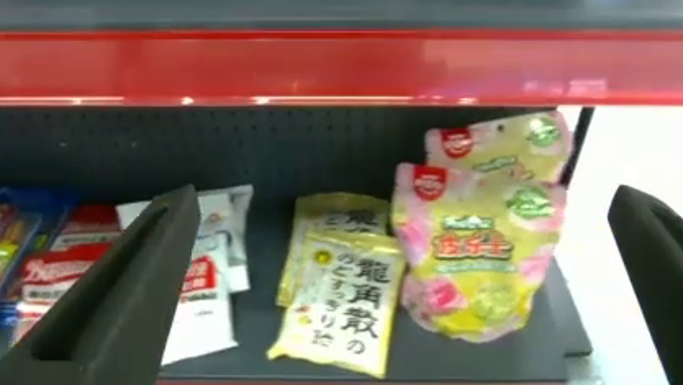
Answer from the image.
Between the spot at pixel <380, 344> and the spot at pixel <266, 130>, what's the distance, in millimetres? Format: JSON Answer: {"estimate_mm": 325}
If I'm looking through this camera, how far away is the spot at pixel <369, 348>, in millimetres? Format: JSON Answer: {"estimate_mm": 604}
Compared with the spot at pixel <380, 344>, is the spot at pixel <212, 99> farther from the camera? Format: JSON Answer: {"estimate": false}
